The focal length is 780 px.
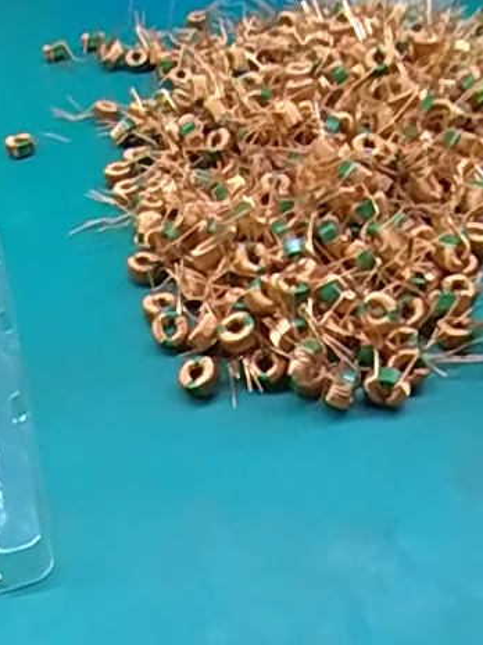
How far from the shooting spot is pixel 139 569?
0.35 metres

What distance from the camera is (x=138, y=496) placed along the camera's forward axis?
1.252 feet

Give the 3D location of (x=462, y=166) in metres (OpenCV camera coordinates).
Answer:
(0.145, -0.104, 0.540)

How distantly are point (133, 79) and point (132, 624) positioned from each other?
52.2cm

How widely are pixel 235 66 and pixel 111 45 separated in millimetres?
163

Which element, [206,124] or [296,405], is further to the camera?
[206,124]

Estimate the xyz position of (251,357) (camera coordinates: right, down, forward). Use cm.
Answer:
(0.5, 2.0, 43.3)

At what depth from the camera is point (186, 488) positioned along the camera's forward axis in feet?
1.28

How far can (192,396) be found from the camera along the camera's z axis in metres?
0.43

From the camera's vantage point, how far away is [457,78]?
0.60 metres

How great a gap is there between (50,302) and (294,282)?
169 mm

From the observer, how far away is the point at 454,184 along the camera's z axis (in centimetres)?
53.1

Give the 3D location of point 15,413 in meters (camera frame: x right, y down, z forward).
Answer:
(-0.118, 0.047, 0.394)

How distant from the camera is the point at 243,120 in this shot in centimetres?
56.3

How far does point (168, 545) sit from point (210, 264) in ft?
0.56

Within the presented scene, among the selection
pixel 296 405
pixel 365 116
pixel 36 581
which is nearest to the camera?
pixel 36 581

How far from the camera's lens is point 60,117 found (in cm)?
65.5

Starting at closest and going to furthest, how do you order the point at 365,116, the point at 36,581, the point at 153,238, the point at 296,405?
the point at 36,581
the point at 296,405
the point at 153,238
the point at 365,116

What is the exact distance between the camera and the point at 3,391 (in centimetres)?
40.0

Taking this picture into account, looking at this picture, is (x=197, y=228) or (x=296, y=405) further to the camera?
(x=197, y=228)

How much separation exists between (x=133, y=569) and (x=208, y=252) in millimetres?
196

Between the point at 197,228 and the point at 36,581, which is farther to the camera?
the point at 197,228

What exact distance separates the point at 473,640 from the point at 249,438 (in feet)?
0.46
